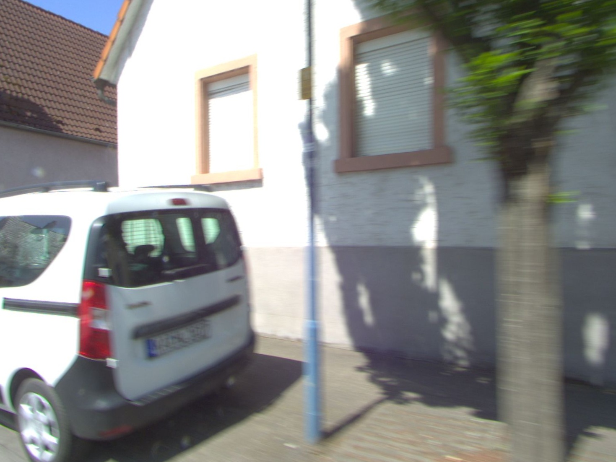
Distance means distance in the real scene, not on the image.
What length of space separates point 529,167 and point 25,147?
12548 mm

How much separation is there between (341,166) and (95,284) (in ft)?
10.0

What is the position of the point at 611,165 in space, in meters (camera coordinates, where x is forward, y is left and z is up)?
(3.64, -2.60, 0.54)

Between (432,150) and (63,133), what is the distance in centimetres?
1134

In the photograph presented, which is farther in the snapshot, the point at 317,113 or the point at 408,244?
the point at 408,244

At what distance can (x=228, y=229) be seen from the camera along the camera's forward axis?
344 centimetres

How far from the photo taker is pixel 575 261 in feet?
12.0

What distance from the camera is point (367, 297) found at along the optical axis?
4.65 meters

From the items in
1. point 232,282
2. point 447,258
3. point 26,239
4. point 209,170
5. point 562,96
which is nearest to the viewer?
point 562,96

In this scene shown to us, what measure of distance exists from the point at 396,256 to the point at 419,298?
48 centimetres

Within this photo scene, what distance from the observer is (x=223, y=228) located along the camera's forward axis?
3434mm

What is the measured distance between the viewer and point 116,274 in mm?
2459

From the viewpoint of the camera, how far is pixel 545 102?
6.46 feet

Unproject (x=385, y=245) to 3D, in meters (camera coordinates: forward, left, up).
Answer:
(4.60, -0.86, -0.15)

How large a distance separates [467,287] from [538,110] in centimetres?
246

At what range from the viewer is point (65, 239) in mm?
2462

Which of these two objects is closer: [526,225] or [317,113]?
[526,225]

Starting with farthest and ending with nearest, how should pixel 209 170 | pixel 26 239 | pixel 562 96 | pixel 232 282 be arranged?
pixel 209 170
pixel 232 282
pixel 26 239
pixel 562 96

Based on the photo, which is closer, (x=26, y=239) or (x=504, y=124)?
(x=504, y=124)

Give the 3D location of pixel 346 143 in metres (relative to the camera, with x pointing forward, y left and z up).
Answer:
(4.77, -0.44, 0.97)

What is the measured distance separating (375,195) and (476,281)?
1352mm

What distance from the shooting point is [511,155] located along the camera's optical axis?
2.08 metres

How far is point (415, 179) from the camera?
4.43 m
